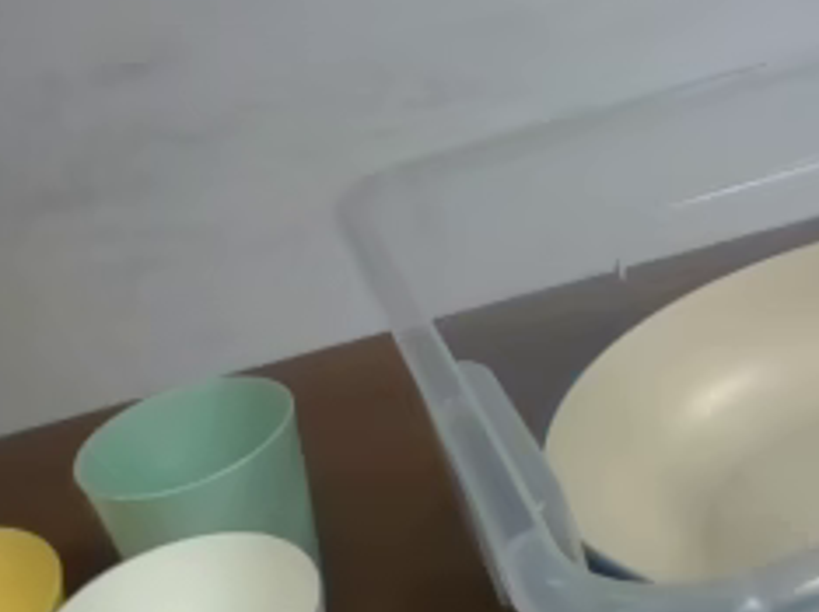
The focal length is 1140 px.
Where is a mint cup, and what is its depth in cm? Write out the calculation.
Pixel: (183, 435)
Endpoints: (75, 468), (302, 468)
Apparent size = 302 - 75 = 227 px
Physical size ≈ 7.7 cm
Depth = focal length * physical size / apparent size = 1140 * 7.7 / 227 = 38.7 cm
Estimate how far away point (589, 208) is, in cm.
40.9
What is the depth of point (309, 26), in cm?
54.8
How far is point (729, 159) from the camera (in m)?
0.408
